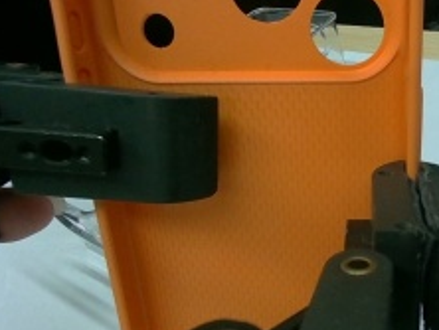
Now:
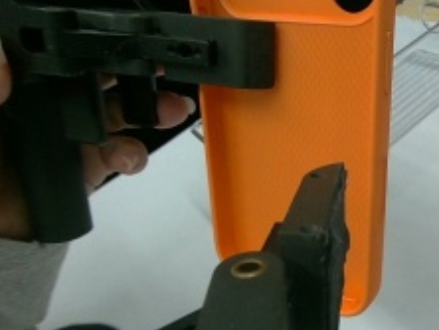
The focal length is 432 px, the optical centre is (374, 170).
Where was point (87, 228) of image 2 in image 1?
out of view
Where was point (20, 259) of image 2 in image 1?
out of view
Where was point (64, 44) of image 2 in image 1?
out of view
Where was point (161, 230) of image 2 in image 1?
out of view
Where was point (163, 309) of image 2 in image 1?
out of view
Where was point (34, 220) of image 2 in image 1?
out of view
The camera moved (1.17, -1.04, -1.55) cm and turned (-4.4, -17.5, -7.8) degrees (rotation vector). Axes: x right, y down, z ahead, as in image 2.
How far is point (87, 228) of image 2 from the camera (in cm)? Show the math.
Match in image 1: out of view, so can't triangulate
Estimated depth ≈ 20.5 cm
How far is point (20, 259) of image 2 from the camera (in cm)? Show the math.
Match in image 1: out of view, so can't triangulate
Estimated depth ≈ 19.4 cm
